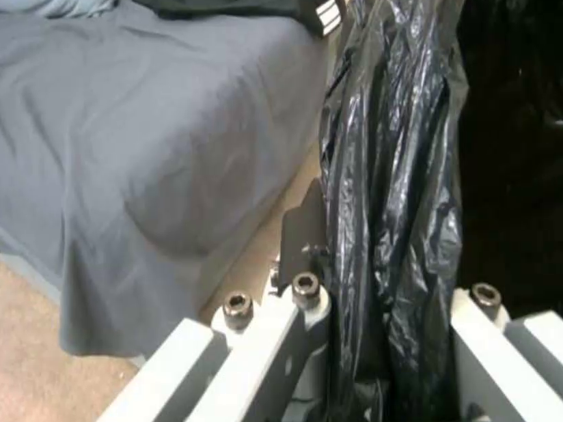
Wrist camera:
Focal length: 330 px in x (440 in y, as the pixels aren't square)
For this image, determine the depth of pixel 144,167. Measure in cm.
Measured from the camera, pixel 144,167 is 41.0 cm away.
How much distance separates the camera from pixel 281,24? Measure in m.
The z-distance from the camera to pixel 281,24 is 0.647 m.
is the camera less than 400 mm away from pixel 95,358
No
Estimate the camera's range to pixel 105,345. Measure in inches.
In this image, the depth of pixel 105,345 is roughly 16.8 in.
